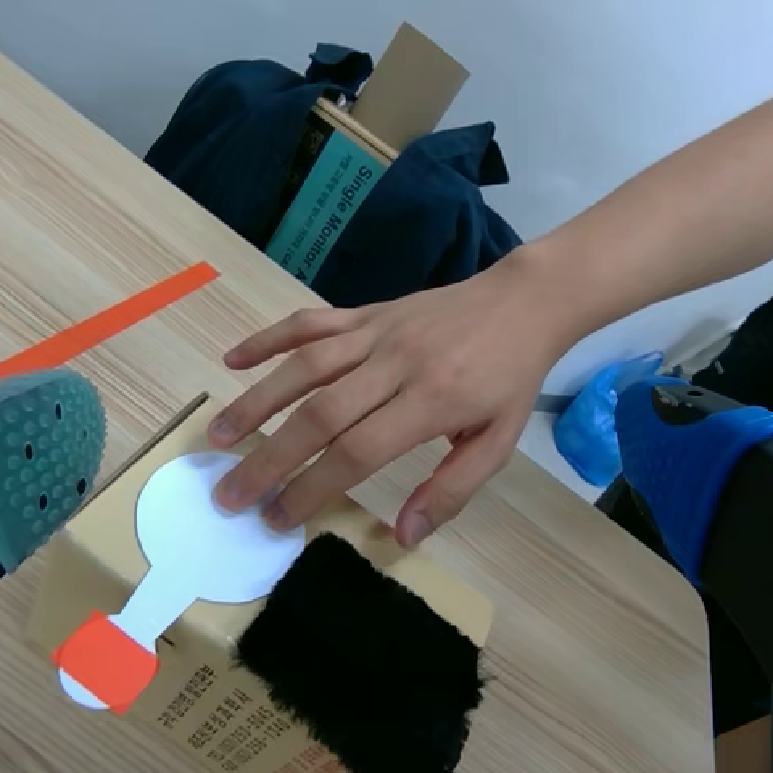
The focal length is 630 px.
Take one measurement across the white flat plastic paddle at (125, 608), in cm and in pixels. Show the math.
Real size: about 8.2 cm
Edge pixels: (59, 669), (233, 513)
Size in the image = sqrt((233 - 59)^2 + (669 - 513)^2) = 234 px
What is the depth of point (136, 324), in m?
0.439
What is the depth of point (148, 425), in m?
0.391
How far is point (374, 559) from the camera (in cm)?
28.3
